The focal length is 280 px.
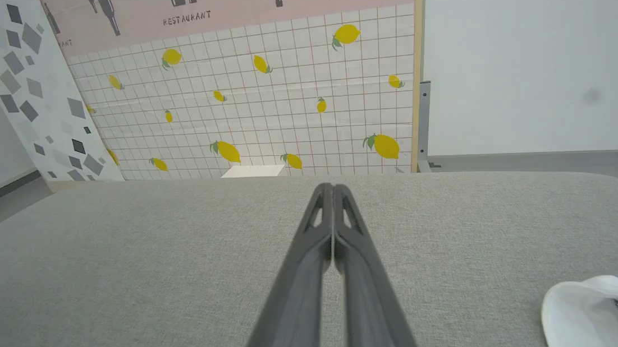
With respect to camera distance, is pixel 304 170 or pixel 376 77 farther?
pixel 304 170

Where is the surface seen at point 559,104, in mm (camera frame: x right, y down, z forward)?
(869, -239, 887)

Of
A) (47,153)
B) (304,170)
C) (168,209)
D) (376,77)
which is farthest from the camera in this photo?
(47,153)

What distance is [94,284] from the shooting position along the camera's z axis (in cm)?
30.4

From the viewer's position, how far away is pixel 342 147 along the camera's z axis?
37.45 inches

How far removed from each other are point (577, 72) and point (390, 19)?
672 mm

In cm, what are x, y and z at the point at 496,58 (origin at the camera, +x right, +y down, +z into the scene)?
(62.5, -38.6, 87.0)

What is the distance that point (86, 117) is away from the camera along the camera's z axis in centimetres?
115.6

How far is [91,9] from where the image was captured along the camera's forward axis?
918 mm

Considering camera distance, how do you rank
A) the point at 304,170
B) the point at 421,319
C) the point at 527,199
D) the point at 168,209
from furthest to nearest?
1. the point at 304,170
2. the point at 168,209
3. the point at 527,199
4. the point at 421,319

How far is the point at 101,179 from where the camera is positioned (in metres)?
1.327

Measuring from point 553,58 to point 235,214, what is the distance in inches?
42.84

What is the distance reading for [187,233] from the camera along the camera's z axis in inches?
14.22

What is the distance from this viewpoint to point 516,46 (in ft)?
2.759

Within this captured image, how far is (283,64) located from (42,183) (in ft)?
5.739

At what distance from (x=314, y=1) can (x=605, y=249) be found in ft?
2.654

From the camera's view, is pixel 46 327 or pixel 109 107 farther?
pixel 109 107

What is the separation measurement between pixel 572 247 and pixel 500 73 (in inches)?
33.73

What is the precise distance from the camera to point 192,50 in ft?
2.982

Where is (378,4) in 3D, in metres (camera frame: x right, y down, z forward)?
(0.190, -0.462, 0.728)

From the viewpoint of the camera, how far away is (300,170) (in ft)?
3.399

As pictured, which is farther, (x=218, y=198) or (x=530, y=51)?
(x=530, y=51)

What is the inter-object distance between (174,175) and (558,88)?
148.2 centimetres
